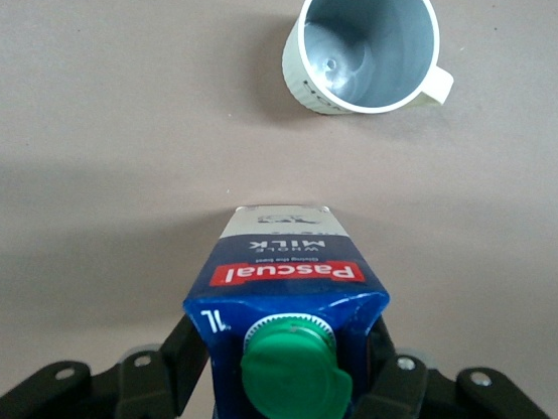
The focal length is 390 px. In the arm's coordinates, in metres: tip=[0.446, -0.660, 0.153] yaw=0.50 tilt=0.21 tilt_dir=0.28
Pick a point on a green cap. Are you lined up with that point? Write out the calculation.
Green cap: pixel (290, 370)
Going straight down, the gripper lands at: (284, 338)
Offset right in the picture ≈ -0.005 m
Offset up in the picture ≈ 0.016 m, ignoring height (the point only appears below the landing spot because of the viewpoint)
Picture right, in the arm's axes = (cos(yaw), sin(yaw)) = (cos(0.50), sin(0.50)) = (0.878, 0.479)
Picture up, in the arm's axes = (-sin(yaw), cos(yaw)) = (-0.479, 0.878)
Move = offset right × picture right + offset up × picture up = -0.005 × (0.878, 0.479) + 0.016 × (-0.479, 0.878) = (-0.012, 0.012) m
Goal = tip + move = (0.446, -0.660) + (-0.012, 0.012) = (0.434, -0.648) m
Length of the move = √((-0.012)² + 0.012²) = 0.017 m
Lined up (within 0.02 m)? 0.017 < 0.02, so yes
